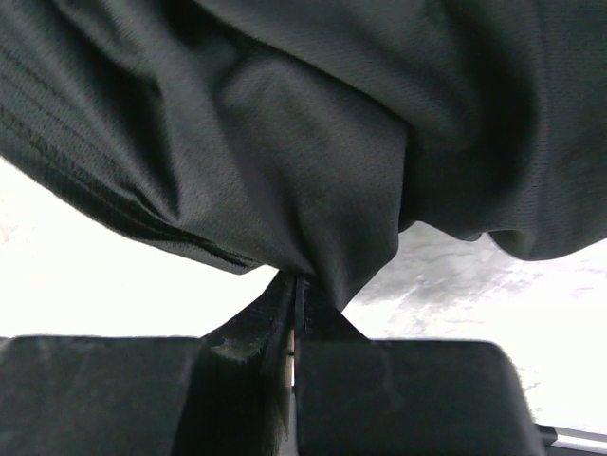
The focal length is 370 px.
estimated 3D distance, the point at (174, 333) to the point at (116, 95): 11.5 centimetres
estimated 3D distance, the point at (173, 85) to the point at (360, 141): 5.5 centimetres
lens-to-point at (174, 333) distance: 17.9 centimetres
